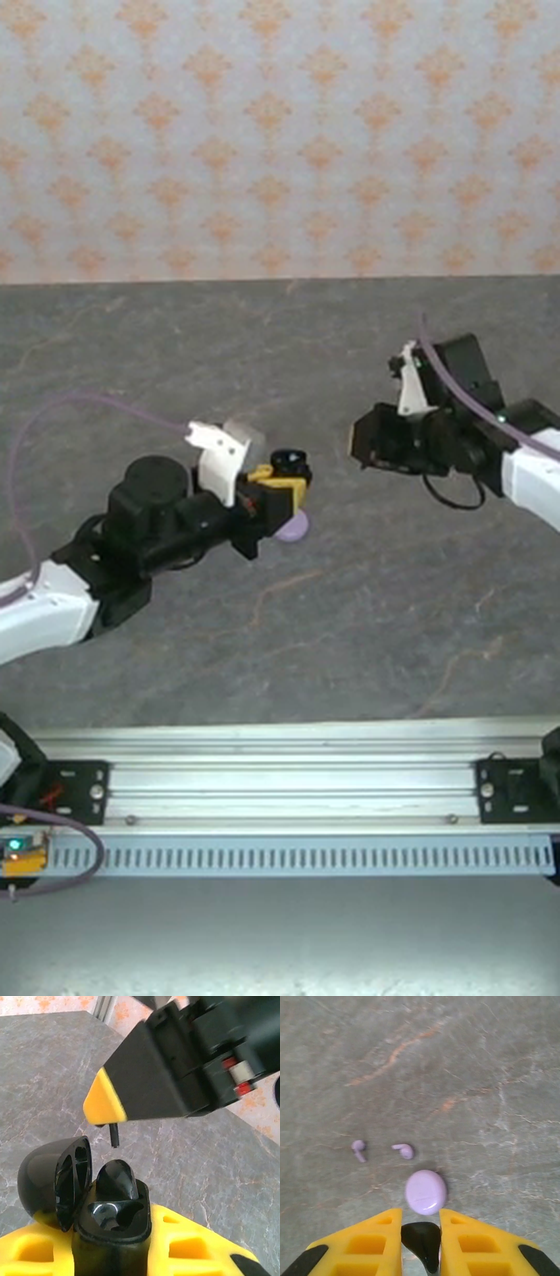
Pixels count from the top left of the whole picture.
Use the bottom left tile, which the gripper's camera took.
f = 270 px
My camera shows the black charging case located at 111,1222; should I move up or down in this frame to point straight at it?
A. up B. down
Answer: A
